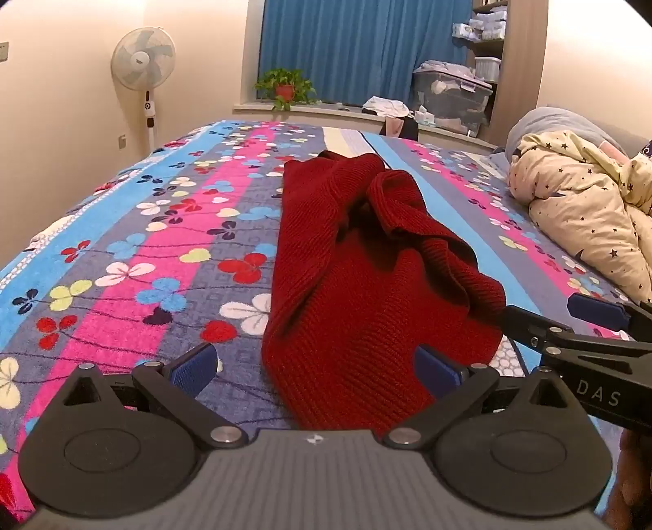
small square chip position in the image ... No small square chip in this image.
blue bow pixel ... Not in the image.
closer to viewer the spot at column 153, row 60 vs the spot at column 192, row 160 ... spot at column 192, row 160
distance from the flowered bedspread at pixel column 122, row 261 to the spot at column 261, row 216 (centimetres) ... 25
